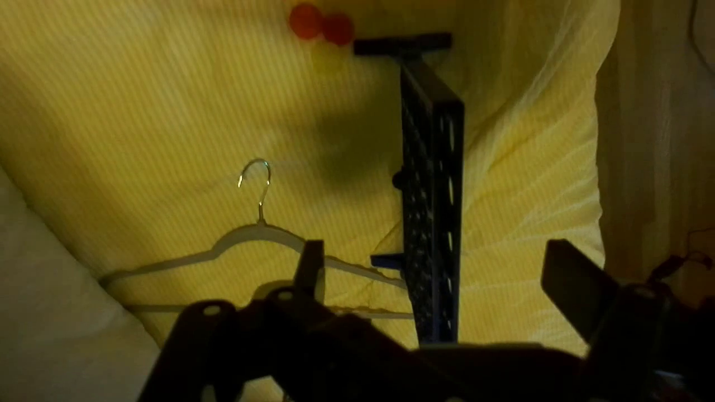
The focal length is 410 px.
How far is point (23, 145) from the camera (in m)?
0.428
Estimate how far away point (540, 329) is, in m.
0.619
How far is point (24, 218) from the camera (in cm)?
44.3
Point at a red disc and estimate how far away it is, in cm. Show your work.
Pixel: (306, 17)
Endpoints: (289, 20), (322, 20)
Span in pixels = 322 - 289 = 33 px
True span ≈ 3.2 cm
Depth = focal length × true span / span in pixels = 410 × 3.2 / 33 = 39.8 cm
